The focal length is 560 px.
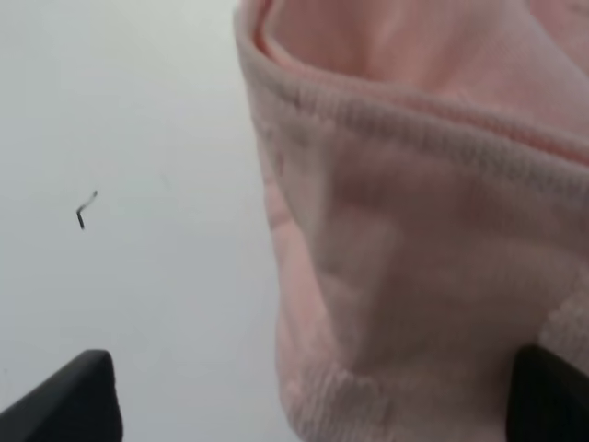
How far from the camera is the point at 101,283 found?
20.8 centimetres

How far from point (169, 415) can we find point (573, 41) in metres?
0.165

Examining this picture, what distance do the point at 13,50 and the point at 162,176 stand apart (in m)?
0.096

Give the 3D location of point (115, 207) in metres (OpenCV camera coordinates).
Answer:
(-0.067, -0.006, 0.208)

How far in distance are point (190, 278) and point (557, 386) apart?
124mm

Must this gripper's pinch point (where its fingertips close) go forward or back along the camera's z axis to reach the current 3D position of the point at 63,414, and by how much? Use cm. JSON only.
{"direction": "back", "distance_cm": 2.5}

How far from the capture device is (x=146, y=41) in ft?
0.676

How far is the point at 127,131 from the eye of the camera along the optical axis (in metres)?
0.207

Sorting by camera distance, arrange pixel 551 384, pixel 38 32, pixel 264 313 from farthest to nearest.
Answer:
pixel 38 32 > pixel 264 313 > pixel 551 384

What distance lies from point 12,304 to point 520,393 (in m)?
0.194

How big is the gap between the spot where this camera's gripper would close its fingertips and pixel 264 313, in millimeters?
60

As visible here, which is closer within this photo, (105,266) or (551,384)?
(551,384)

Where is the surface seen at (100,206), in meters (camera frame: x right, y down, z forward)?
(-0.073, -0.006, 0.211)

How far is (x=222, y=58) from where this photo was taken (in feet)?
0.633

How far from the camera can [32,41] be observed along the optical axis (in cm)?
23.1

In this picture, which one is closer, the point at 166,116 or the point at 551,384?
the point at 551,384

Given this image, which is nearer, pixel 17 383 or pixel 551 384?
pixel 551 384

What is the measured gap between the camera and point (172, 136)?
0.200m

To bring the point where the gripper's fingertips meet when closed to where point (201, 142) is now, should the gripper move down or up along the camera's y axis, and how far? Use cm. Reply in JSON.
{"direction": "up", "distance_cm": 5.8}

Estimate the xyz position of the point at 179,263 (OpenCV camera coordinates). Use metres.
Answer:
(-0.041, 0.014, 0.195)

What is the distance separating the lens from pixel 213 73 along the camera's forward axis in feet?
0.636

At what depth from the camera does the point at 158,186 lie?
0.659ft

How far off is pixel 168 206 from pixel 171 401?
0.066 meters

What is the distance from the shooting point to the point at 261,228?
0.597 ft

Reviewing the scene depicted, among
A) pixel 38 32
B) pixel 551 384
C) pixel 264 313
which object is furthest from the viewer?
pixel 38 32

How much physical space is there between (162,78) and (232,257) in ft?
0.231

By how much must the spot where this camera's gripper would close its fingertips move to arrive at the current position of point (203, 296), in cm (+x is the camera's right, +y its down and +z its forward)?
(-3.4, -0.5, 6.9)
